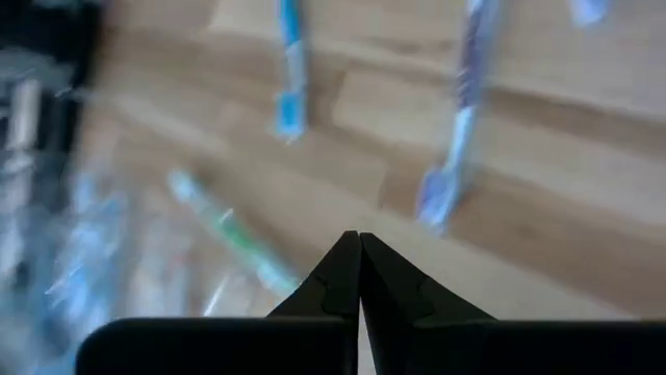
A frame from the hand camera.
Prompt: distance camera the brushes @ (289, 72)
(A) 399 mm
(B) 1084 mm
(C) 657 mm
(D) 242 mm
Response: (D)

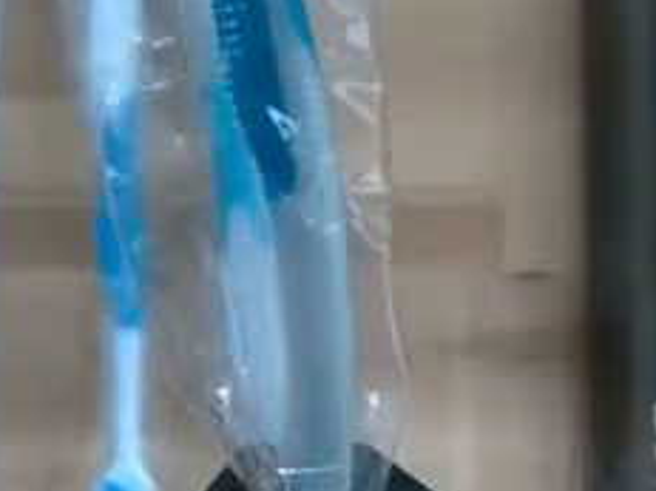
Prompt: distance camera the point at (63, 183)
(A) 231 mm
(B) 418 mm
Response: (A)

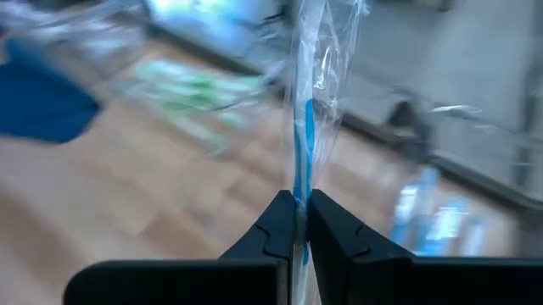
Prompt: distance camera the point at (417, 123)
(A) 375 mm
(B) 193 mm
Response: (A)

